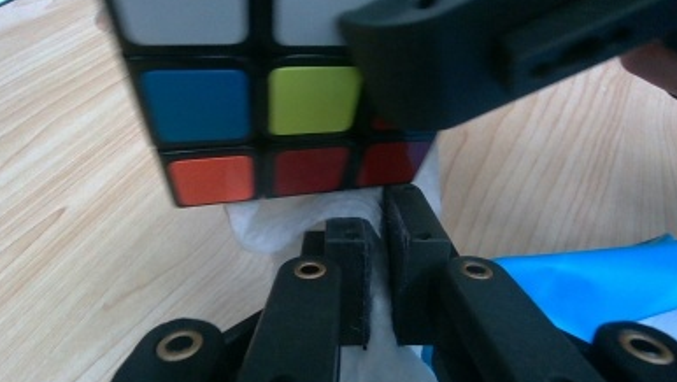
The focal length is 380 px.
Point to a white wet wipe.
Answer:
[270,228]

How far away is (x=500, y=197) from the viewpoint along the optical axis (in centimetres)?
20.7

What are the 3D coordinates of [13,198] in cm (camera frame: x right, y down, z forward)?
(-16.5, 0.4, 19.0)

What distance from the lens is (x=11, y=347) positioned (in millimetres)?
150

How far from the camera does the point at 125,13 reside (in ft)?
0.127

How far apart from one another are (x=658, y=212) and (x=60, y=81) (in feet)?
1.191

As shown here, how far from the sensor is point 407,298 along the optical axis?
0.091 metres

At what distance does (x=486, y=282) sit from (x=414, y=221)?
0.022 meters

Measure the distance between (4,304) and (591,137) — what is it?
0.321 meters

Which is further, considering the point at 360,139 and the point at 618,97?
the point at 618,97

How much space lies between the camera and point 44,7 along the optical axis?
0.288 m

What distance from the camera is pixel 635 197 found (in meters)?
0.212

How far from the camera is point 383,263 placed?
103mm

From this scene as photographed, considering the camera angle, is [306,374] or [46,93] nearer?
[306,374]

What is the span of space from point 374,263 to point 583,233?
149mm

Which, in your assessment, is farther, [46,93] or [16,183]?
[46,93]

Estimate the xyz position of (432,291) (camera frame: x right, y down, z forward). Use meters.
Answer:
(0.022, 0.024, 0.089)

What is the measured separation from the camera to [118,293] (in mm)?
165
